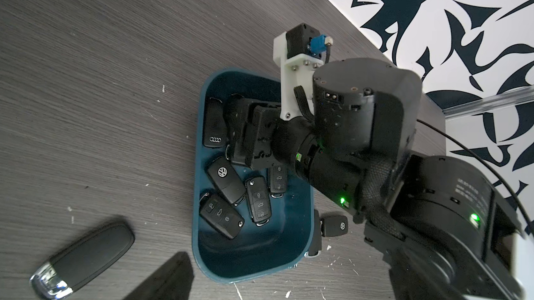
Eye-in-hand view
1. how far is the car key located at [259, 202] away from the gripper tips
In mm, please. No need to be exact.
Approximately 231 millimetres
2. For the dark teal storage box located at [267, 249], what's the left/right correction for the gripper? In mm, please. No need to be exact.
Left: 30 millimetres
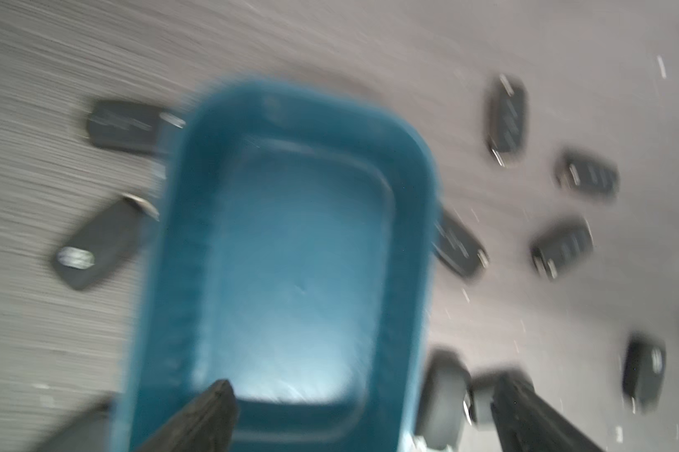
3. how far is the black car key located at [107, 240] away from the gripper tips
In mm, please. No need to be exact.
Approximately 206 millimetres
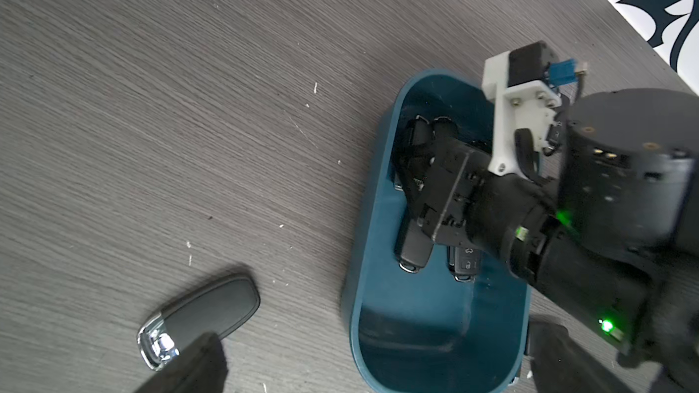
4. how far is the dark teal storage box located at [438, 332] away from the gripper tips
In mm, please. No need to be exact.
Approximately 256 millimetres
